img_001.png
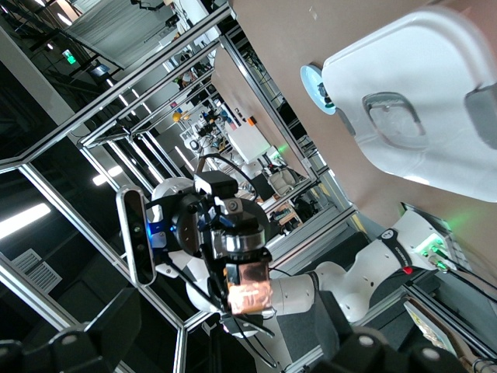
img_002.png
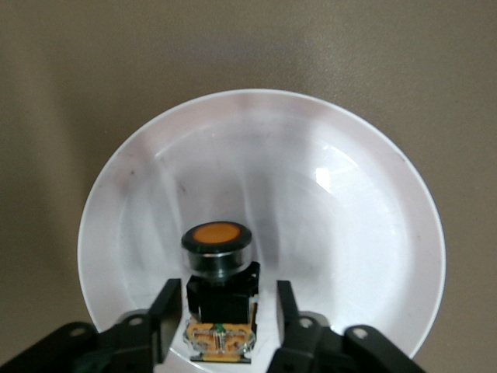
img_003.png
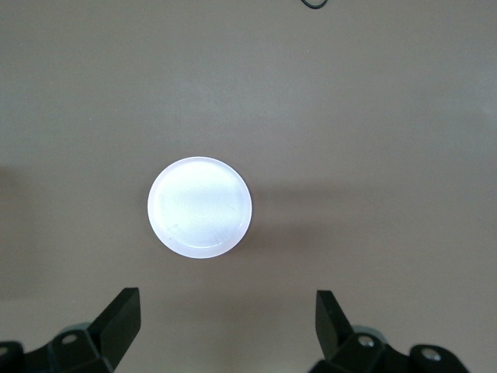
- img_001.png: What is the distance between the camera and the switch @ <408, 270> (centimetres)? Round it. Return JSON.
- {"value_cm": 94}
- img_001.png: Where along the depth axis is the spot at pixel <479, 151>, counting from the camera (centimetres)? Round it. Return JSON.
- {"value_cm": 31}
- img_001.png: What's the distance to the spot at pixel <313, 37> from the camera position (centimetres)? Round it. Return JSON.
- {"value_cm": 81}
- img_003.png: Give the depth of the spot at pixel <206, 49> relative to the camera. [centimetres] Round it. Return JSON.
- {"value_cm": 51}
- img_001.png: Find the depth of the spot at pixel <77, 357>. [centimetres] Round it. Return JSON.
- {"value_cm": 10}
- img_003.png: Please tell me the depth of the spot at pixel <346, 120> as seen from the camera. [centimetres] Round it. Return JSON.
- {"value_cm": 53}
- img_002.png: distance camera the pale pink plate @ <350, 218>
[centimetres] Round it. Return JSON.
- {"value_cm": 15}
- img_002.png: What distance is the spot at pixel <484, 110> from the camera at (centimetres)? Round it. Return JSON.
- {"value_cm": 14}
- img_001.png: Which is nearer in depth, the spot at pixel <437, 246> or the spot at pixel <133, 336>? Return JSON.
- {"value": "spot at pixel <133, 336>"}
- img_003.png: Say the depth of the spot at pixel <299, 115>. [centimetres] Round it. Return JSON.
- {"value_cm": 52}
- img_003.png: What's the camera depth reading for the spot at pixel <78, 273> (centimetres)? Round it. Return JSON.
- {"value_cm": 56}
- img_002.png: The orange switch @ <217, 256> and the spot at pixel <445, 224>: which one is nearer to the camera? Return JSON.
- {"value": "orange switch @ <217, 256>"}
